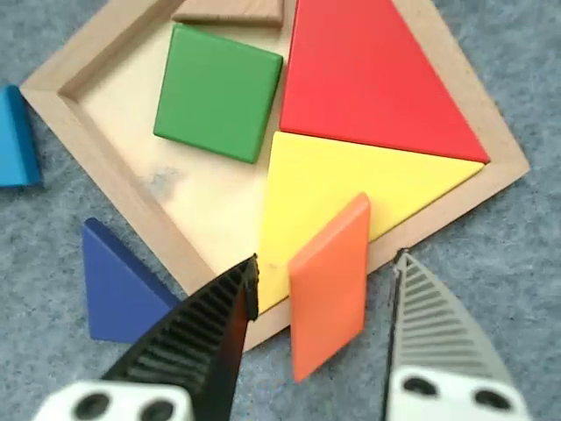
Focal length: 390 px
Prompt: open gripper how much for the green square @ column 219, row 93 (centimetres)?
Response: 3.5 centimetres

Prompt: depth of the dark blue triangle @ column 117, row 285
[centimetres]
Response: 14.6 centimetres

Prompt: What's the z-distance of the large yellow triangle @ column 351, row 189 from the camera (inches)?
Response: 5.1 inches

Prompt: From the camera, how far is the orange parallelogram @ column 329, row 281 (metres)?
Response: 0.130 metres

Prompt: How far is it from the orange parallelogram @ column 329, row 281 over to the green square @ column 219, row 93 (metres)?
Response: 0.070 metres

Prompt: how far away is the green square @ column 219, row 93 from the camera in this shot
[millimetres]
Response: 126 millimetres

